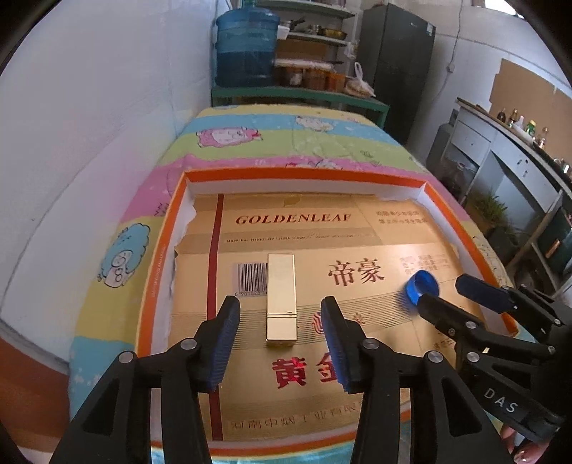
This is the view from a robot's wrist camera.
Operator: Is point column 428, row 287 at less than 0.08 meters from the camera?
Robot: No.
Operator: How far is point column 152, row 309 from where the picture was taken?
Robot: Around 11.5 centimeters.
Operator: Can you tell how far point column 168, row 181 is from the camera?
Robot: Around 24.5 centimeters.
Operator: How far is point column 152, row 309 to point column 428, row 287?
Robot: Around 20.9 centimeters.
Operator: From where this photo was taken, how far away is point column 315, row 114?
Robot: Around 50.7 centimeters.
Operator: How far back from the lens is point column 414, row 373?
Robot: Around 6.1 centimeters.
